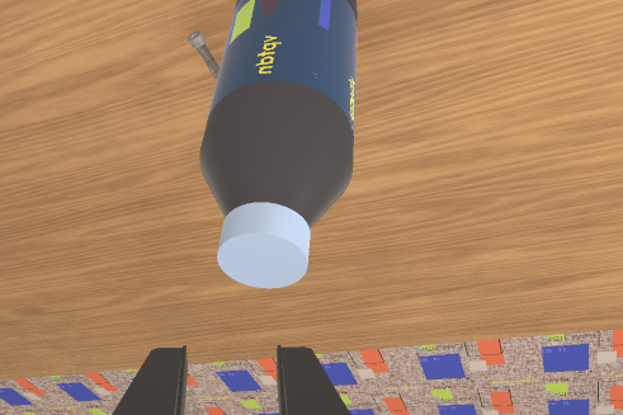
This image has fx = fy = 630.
The left/right gap between the gripper fingers and point 331,155 measures 3 cm to the right.
Horizontally, the bottle is offset from the gripper to the right.
Of the bolt and point 269,295, the one the claw is nearest to is the bolt.
